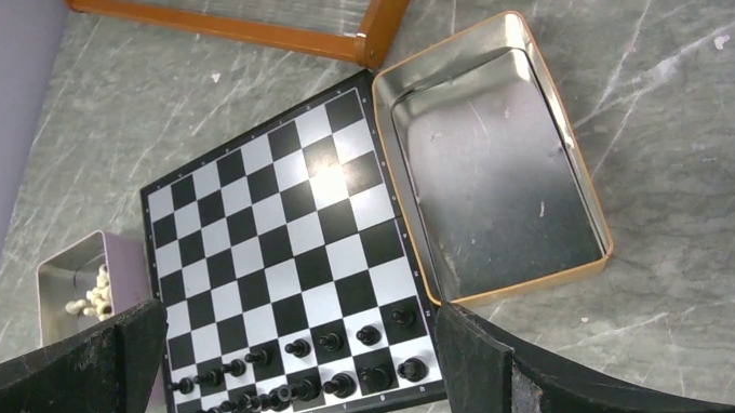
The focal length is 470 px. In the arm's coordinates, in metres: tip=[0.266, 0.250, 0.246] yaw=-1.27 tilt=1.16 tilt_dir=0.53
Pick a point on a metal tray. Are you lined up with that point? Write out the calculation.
Metal tray: at (502, 210)
Where the gripper would land, going straight down: (457, 345)
Gap right in the picture ≈ 0.041 m
Gap up in the picture ≈ 0.098 m
Picture right, in the arm's axes = (cos(yaw), sin(yaw)) = (cos(-1.27), sin(-1.27)) = (0.296, -0.955)
Picture up, in the arm's axes = (-sin(yaw), cos(yaw)) = (0.955, 0.296)
Move = gap right * picture right + gap up * picture up = 0.041 * (0.296, -0.955) + 0.098 * (0.955, 0.296) = (0.106, -0.010) m
Target = tip + move = (0.266, 0.250) + (0.106, -0.010) = (0.372, 0.240) m
Length of the move = sqrt(0.106^2 + (-0.010)^2) = 0.106 m
Lined up (within 0.02 m)? 0.106 >= 0.02, so no
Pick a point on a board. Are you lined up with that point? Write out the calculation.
Board: at (281, 262)
Where the gripper would land, going straight down: (457, 345)
Gap right in the picture ≈ -0.144 m
Gap up in the picture ≈ 0.075 m
Picture right, in the arm's axes = (cos(yaw), sin(yaw)) = (cos(-1.27), sin(-1.27)) = (0.296, -0.955)
Picture up, in the arm's axes = (-sin(yaw), cos(yaw)) = (0.955, 0.296)
Move = gap right * picture right + gap up * picture up = -0.144 * (0.296, -0.955) + 0.075 * (0.955, 0.296) = (0.029, 0.160) m
Target = tip + move = (0.266, 0.250) + (0.029, 0.160) = (0.295, 0.410) m
Length of the move = sqrt(0.029^2 + 0.160^2) = 0.163 m
Lined up (within 0.02 m)? 0.163 >= 0.02, so no
